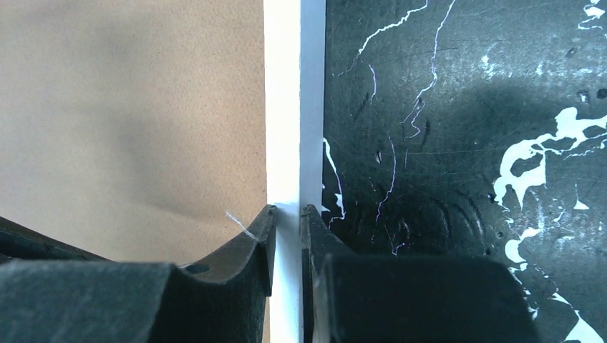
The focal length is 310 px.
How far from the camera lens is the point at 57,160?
0.267m

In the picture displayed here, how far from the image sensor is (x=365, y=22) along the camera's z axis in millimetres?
139

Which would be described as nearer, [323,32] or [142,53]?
[323,32]

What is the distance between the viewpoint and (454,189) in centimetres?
13.3

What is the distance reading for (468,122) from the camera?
126 mm

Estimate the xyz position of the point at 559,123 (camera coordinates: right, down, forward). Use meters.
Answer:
(0.093, -0.019, 0.112)

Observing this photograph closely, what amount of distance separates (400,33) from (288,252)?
0.113 m

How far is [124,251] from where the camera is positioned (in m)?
0.238

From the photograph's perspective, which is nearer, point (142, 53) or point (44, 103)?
point (142, 53)

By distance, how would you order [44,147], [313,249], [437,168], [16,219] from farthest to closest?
[16,219]
[44,147]
[437,168]
[313,249]

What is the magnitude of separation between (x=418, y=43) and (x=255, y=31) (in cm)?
7.4

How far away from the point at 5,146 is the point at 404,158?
401mm

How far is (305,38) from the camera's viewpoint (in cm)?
13.3

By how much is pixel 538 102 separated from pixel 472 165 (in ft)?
0.105

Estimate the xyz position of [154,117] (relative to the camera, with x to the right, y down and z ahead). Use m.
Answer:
(-0.093, -0.036, 0.192)

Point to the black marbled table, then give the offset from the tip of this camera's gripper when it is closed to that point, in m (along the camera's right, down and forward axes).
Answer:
(458, 142), offset (0.073, -0.031, -0.020)

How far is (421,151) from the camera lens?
13.7 centimetres

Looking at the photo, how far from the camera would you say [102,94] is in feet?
0.710
